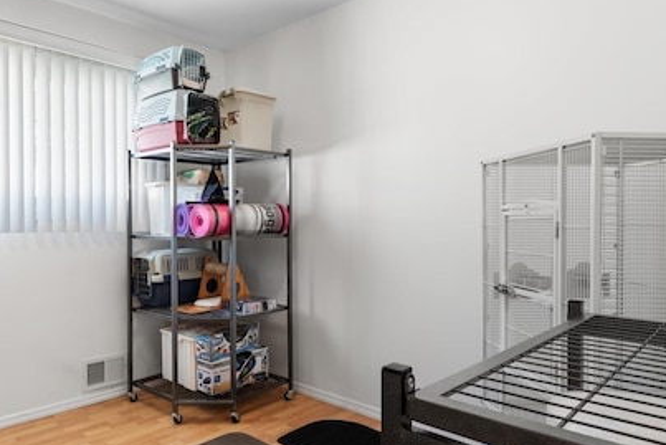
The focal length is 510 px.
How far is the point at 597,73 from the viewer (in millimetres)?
2212

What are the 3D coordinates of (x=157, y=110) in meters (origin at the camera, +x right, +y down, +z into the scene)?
(-0.99, -0.63, 2.75)

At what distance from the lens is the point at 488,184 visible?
2.37 metres

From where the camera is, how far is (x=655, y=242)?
181 cm

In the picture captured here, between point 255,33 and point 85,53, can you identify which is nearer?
point 85,53

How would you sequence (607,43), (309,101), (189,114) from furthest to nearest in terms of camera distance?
(309,101), (189,114), (607,43)

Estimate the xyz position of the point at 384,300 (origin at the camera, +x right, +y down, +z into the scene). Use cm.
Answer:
(26, 42, 283)

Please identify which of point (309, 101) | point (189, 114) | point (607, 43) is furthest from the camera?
point (309, 101)

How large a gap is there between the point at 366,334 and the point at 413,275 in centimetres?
47

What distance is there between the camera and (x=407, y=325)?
274 cm

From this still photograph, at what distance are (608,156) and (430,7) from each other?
4.65 ft

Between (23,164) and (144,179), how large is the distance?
0.72 meters

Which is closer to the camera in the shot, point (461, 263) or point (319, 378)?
point (461, 263)

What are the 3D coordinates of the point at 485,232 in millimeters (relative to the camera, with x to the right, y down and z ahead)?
(641, 44, 2310)

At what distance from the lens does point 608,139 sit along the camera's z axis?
5.19 ft

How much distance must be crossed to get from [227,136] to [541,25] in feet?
5.48

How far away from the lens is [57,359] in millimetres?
2660

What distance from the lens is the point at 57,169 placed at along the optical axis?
8.68ft

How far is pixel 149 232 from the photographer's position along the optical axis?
3.00 metres

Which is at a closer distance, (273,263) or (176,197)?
(176,197)

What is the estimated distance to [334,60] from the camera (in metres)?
3.03

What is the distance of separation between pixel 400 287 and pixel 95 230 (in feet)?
5.84

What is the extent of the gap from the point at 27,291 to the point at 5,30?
1379mm
